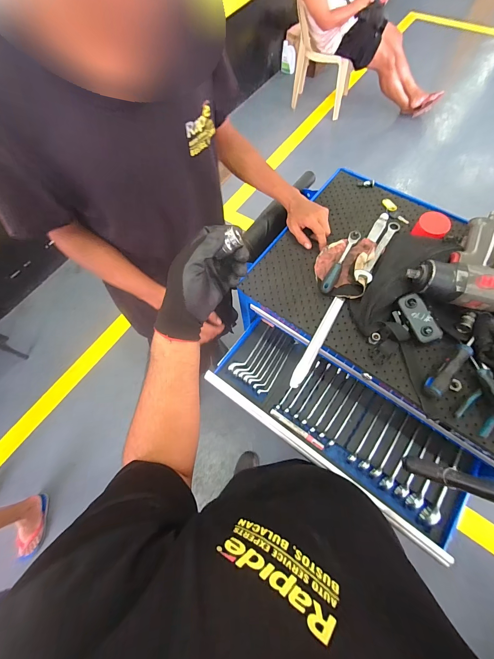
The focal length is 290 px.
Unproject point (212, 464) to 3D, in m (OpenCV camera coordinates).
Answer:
(-0.166, 0.658, 1.403)

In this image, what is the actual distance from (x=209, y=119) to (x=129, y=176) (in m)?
0.194

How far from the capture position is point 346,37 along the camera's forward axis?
199.3 cm

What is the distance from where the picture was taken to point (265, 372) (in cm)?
72.3

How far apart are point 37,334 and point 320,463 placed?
1.812m

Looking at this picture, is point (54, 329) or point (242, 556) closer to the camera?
point (242, 556)

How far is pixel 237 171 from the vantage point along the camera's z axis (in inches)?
27.40

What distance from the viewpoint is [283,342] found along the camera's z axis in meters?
0.746

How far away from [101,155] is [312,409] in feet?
2.143

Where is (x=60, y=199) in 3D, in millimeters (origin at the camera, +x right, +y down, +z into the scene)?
(-319, -223, 488)

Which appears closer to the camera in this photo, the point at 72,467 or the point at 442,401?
the point at 442,401

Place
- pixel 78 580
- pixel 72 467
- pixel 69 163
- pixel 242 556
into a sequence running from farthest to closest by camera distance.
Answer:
1. pixel 72 467
2. pixel 69 163
3. pixel 242 556
4. pixel 78 580

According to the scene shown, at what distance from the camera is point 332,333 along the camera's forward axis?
0.584 m

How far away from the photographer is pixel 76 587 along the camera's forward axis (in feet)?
0.557

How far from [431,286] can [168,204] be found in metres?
0.526

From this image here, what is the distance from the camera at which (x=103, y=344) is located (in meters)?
1.629

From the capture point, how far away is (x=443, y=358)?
0.542 meters

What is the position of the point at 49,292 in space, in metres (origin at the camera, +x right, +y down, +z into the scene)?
(-1.190, -0.226, 1.726)

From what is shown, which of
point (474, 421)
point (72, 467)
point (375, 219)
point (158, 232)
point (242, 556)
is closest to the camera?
point (242, 556)

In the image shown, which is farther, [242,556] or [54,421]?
[54,421]

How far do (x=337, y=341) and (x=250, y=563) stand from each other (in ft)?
1.416

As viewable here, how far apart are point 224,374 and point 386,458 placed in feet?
1.356

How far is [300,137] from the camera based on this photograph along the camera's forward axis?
8.050 feet
